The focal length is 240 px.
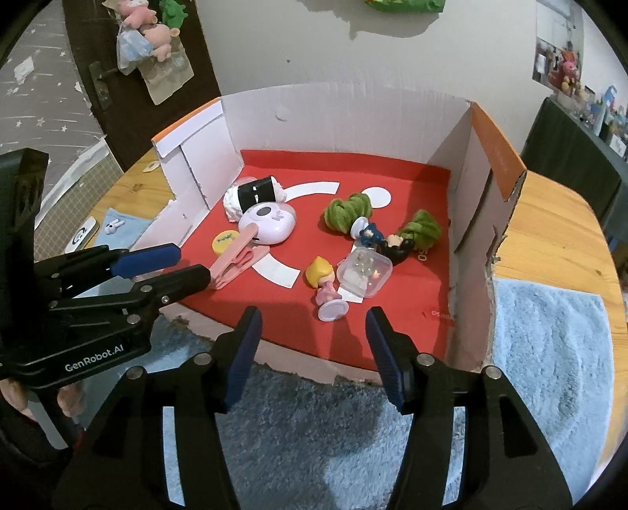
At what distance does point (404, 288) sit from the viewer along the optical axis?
0.561 feet

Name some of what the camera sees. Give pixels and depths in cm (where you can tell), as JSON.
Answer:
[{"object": "clear plastic case", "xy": [364, 271]}, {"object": "fluffy blue mat", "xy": [314, 431], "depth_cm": 12.3}, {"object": "yellow-haired doll", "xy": [324, 280], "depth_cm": 17.4}]

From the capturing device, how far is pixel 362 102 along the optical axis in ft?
0.660

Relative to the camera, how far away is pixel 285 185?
27.2 cm

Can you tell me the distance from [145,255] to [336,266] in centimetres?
15.2

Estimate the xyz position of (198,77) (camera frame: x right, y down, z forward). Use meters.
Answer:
(-0.678, -1.036, 1.063)

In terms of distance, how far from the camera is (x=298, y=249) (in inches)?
8.37

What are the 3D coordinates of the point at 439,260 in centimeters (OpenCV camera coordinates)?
(10.5, 0.8, 18.1)

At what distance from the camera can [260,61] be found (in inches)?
40.33

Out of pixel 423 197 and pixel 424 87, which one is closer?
pixel 423 197

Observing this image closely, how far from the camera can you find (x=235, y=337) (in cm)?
8.9

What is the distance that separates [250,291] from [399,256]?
0.391 ft

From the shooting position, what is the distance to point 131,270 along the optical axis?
14.2 centimetres

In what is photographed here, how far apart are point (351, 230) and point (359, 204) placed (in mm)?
24

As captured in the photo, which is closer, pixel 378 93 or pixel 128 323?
pixel 128 323

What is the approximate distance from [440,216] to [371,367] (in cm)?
15.5

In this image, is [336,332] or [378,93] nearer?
[336,332]

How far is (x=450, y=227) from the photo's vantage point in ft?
0.656
